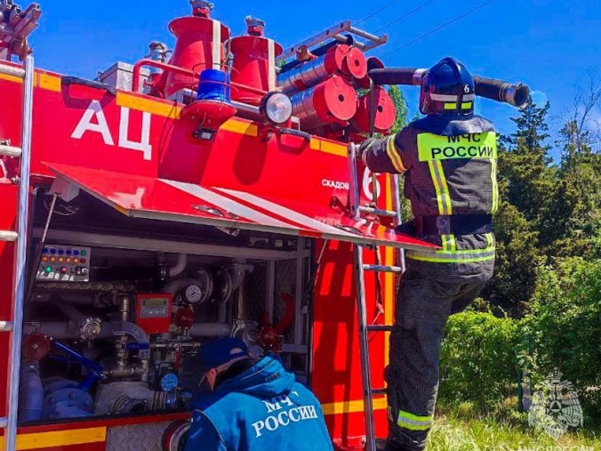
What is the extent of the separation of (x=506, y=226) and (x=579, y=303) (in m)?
10.2

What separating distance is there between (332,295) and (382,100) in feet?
5.06

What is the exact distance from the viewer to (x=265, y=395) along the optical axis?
8.60ft

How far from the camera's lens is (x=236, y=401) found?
2.52 metres

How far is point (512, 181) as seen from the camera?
70.9 ft

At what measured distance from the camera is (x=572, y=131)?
32072mm

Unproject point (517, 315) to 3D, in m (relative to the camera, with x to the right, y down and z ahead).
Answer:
(6.22, 2.57, 17.83)

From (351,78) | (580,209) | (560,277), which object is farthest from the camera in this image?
(580,209)

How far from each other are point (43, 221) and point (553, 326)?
22.3 feet

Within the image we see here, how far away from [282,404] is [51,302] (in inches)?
92.8

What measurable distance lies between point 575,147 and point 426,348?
30.9 m

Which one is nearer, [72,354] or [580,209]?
[72,354]

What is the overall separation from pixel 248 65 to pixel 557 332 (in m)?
5.59

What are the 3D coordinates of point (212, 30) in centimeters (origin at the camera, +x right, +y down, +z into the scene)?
(-68, -150, 477)

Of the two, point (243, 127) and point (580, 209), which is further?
point (580, 209)

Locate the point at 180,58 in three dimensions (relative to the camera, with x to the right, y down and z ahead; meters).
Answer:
(-0.93, -1.29, 4.74)

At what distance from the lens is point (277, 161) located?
13.4 ft

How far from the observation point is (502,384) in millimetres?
9644

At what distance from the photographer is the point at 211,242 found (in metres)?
4.22

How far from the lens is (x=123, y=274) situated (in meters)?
4.65

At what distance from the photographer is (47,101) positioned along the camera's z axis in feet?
10.4

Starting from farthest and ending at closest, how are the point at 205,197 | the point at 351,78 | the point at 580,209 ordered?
1. the point at 580,209
2. the point at 351,78
3. the point at 205,197
